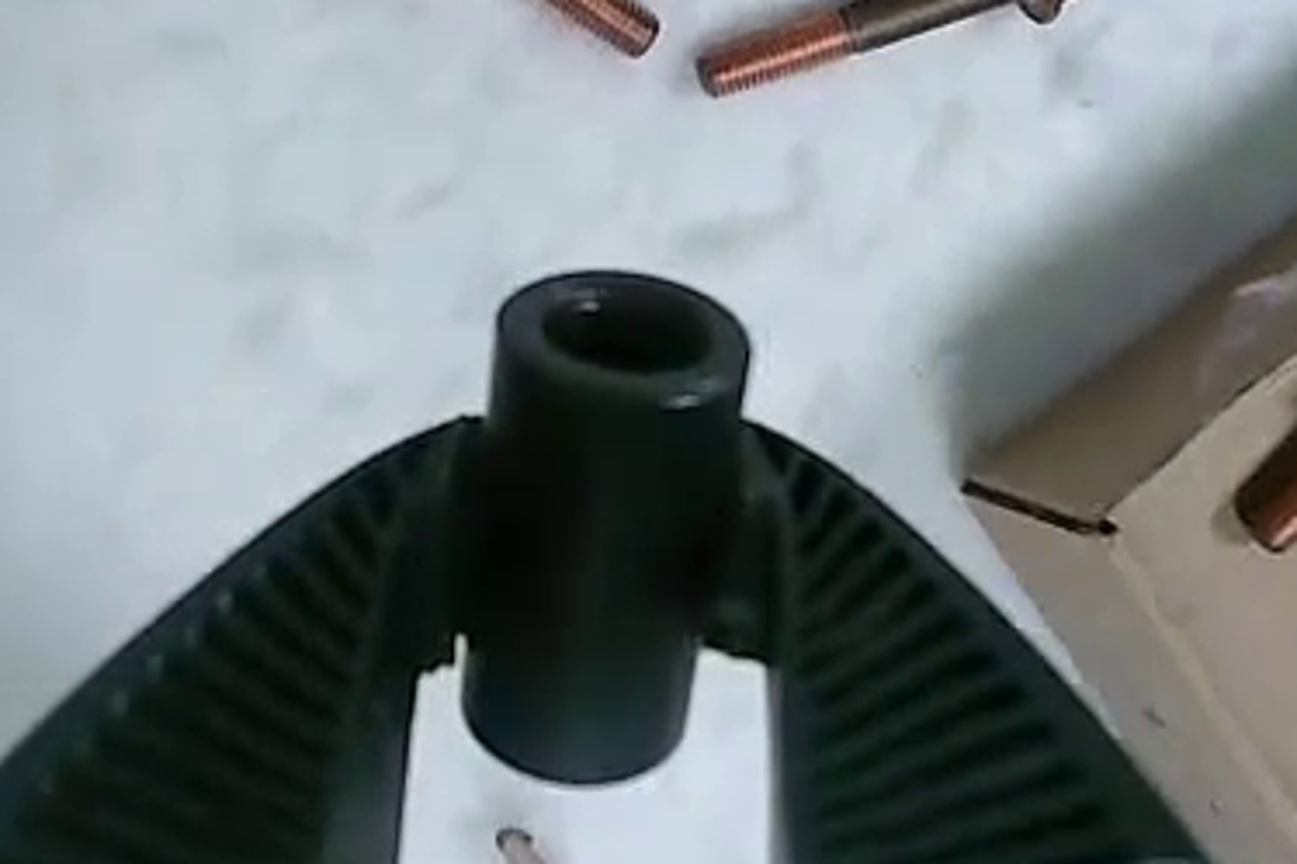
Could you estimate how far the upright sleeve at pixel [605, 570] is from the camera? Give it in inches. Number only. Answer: 4.7
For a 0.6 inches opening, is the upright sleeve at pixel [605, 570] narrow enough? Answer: Nope.
